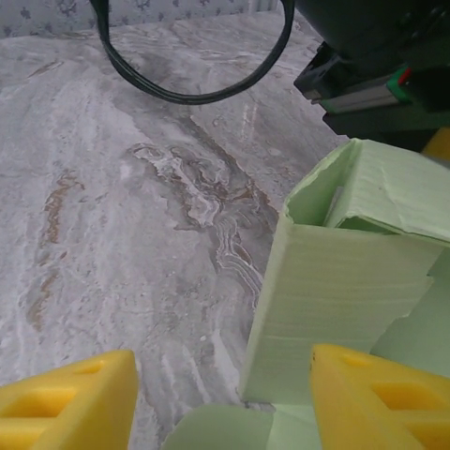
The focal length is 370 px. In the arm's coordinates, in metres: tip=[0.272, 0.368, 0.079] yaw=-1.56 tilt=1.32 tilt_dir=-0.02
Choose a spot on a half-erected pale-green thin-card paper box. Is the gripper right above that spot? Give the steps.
Half-erected pale-green thin-card paper box: at (393, 262)
Spot straight below the gripper: (210, 449)
Offset right in the image ≈ 0.037 m
Offset up in the image ≈ 0.010 m
Image right, in the arm's axes = (cos(yaw), sin(yaw)) = (cos(-1.56), sin(-1.56)) = (0.011, -1.000)
Image up, in the arm's axes = (-sin(yaw), cos(yaw)) = (1.000, 0.011)
Move = offset right × image right + offset up × image up = 0.037 × (0.011, -1.000) + 0.010 × (1.000, 0.011) = (0.010, -0.037) m
Goal = tip + move = (0.272, 0.368) + (0.010, -0.037) = (0.282, 0.331) m
Distance to move = √(0.010² + (-0.037)²) = 0.038 m
Lined up (within 0.02 m)? 0.038 ≥ 0.02, so no
